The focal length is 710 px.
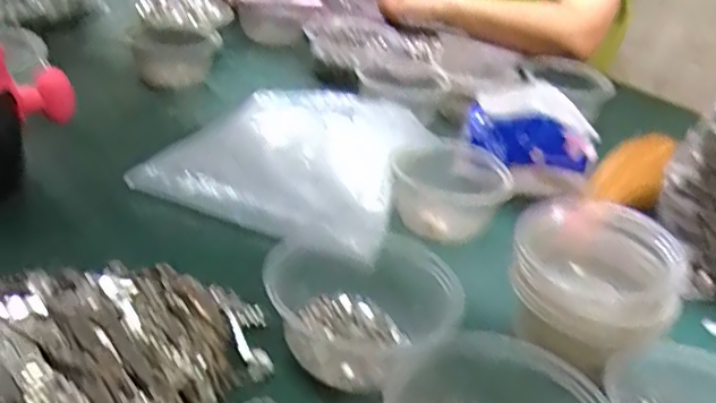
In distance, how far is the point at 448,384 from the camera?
472 mm

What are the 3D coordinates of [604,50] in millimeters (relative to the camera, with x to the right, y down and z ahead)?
(400, -245, 1149)

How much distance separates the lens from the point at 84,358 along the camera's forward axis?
15.86 inches

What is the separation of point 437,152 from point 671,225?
0.236m

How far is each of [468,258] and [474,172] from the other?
125mm

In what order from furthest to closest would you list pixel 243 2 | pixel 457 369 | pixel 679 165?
pixel 243 2 → pixel 679 165 → pixel 457 369

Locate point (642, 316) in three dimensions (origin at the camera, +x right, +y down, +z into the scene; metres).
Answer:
(0.193, 0.078, 0.479)

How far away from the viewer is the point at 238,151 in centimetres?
72.2

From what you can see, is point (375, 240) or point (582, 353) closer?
point (582, 353)

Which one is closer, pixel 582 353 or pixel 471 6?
pixel 582 353

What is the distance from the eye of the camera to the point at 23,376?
380 mm

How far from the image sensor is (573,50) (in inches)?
42.52

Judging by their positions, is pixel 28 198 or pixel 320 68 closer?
pixel 28 198

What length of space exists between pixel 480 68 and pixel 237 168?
0.383 meters

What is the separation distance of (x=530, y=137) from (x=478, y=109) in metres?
0.064

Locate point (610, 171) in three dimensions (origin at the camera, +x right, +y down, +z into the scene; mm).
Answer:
(269, -32, 757)

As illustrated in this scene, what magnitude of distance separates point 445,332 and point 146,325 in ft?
0.616

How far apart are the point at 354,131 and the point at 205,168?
6.12 inches

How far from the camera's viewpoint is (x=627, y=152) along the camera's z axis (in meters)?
0.780

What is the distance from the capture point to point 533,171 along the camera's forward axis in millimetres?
744

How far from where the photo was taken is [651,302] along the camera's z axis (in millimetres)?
483

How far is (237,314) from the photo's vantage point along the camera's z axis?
521mm

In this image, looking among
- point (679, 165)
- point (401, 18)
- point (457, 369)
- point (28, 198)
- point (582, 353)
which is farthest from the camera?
point (401, 18)
